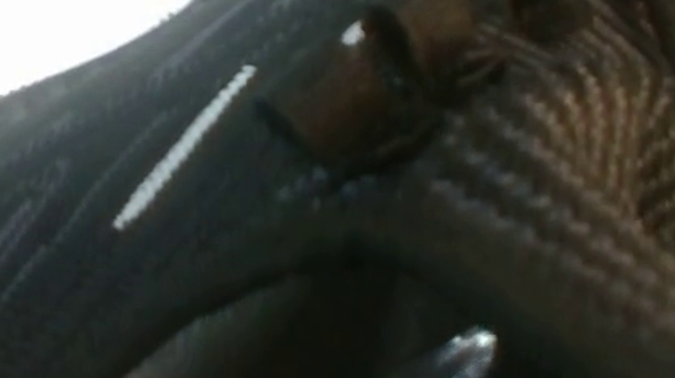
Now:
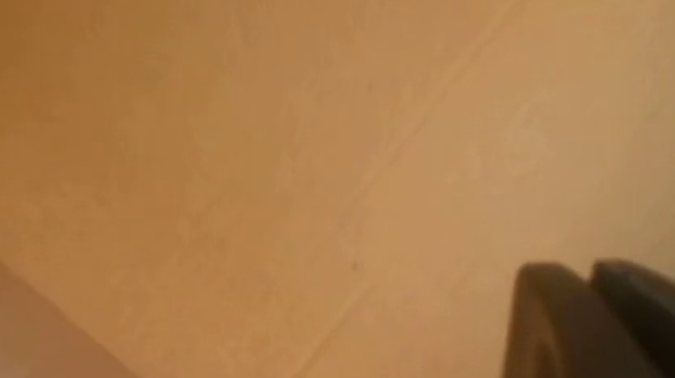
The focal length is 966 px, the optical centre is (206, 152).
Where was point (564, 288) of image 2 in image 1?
on the gripper
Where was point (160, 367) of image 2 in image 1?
out of view
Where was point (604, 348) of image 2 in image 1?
on the gripper
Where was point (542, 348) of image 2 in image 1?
on the gripper
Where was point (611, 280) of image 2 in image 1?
on the gripper
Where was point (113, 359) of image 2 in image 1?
out of view
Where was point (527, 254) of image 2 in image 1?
out of view
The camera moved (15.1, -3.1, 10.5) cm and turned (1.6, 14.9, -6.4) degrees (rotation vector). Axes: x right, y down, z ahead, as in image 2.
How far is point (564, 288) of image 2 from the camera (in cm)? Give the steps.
In image 1: it moves with the camera, so can't triangulate
Estimated depth ≈ 10.8 cm
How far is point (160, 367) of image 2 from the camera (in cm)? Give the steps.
In image 1: out of view, so can't triangulate
Estimated depth ≈ 23.8 cm
